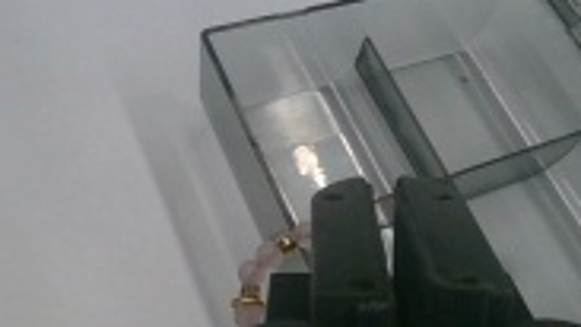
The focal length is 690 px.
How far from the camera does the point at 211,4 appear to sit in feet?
0.899

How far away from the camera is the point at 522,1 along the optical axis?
250 millimetres

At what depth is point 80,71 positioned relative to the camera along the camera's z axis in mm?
248

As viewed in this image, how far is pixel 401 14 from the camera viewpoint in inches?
9.40

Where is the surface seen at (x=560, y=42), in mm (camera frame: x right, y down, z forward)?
(95, -42, 241)

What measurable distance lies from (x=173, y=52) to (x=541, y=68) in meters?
0.136

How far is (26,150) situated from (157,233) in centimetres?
5.1

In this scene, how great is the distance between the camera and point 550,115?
255 millimetres

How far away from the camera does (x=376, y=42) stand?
0.248 m

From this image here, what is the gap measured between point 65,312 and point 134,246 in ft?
0.094

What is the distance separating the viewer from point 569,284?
23.2 cm

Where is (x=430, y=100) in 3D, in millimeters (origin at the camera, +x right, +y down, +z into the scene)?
(54, -24, 264)

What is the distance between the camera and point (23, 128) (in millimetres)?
232

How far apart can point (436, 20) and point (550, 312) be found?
109 mm

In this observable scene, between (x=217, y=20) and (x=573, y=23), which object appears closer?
(x=573, y=23)

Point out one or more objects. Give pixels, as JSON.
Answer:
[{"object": "ring", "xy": [255, 274]}]

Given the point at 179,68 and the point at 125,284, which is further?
the point at 179,68
